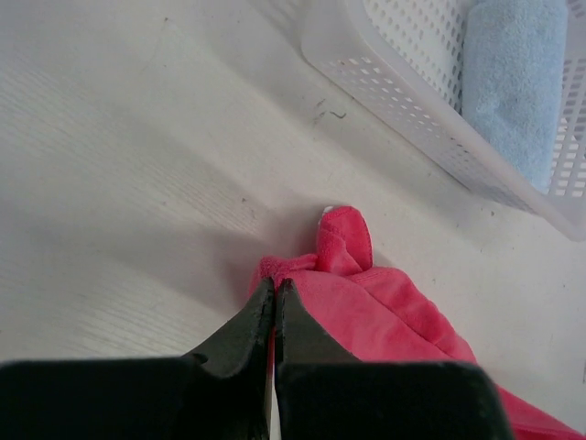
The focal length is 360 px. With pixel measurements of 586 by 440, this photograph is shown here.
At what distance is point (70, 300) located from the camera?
0.677 ft

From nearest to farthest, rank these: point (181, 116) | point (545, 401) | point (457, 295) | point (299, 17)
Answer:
point (181, 116)
point (299, 17)
point (457, 295)
point (545, 401)

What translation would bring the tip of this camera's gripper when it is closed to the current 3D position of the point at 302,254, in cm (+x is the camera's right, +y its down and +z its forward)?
(1.1, 0.1, 14.1)

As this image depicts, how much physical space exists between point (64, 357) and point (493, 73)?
0.401 metres

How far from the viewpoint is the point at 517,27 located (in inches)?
12.29

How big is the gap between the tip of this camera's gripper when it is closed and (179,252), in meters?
0.114

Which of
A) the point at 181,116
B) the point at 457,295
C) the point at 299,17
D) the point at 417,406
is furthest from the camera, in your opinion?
the point at 457,295

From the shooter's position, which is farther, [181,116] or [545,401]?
[545,401]

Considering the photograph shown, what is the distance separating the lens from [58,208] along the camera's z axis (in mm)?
199

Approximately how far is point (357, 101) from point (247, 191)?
0.128m

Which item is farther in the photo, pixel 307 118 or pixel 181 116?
pixel 307 118

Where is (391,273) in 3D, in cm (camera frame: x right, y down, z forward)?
(7.8, 4.2, 30.0)

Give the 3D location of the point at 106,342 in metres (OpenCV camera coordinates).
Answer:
(-0.119, 0.074, 0.218)

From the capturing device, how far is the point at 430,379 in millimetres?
33

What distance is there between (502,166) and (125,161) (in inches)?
9.72

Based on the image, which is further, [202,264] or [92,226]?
[202,264]

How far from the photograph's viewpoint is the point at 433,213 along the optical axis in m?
0.371

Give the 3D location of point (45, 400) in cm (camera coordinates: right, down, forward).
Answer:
(-2.2, 1.6, 3.1)

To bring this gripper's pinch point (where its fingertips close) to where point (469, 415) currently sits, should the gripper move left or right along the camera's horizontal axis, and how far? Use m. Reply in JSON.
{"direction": "right", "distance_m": 0.023}

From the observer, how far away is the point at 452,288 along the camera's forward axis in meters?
0.401

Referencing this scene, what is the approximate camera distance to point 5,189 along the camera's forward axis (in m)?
0.186

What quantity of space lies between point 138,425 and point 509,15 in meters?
0.402

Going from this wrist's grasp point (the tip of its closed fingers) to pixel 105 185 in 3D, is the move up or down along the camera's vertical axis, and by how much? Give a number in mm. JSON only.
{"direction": "up", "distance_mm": 47}

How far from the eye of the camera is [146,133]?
0.723ft

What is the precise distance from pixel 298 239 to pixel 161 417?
25.6 cm

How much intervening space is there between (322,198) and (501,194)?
174 mm

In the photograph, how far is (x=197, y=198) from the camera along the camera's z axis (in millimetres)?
240
